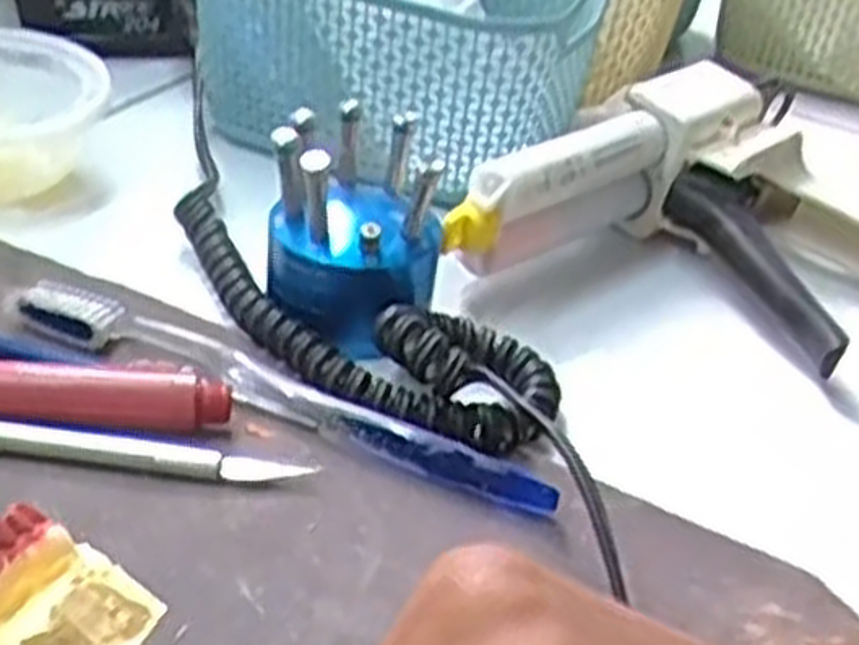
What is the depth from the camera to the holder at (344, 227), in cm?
41.0
